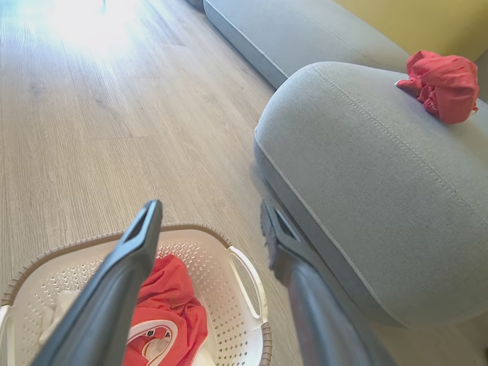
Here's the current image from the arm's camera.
Prompt: Who's closer to the camera, the grey seat or the basket?
A: the basket B: the grey seat
Response: A

Prompt: Tell me how wide the crumpled red garment is.
A: 13.5 cm B: 6.5 cm
Response: A

Prompt: Estimate the camera's range to the crumpled red garment.
A: 42.1 cm B: 21.0 cm
Response: A

